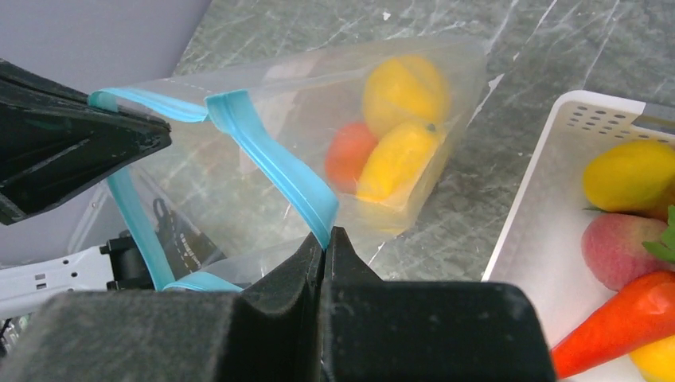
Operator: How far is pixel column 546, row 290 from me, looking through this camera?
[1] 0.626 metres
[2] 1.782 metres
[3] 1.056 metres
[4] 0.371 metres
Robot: 4
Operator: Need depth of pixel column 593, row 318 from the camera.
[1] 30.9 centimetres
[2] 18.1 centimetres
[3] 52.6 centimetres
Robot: 1
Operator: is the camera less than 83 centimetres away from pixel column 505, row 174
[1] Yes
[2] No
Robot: 1
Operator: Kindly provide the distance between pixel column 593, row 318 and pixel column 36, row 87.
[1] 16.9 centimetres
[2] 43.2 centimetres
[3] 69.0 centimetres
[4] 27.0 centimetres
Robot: 2
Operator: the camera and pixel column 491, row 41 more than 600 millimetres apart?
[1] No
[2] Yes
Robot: 1
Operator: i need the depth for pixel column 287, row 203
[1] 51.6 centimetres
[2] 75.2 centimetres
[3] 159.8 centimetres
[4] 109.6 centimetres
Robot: 1
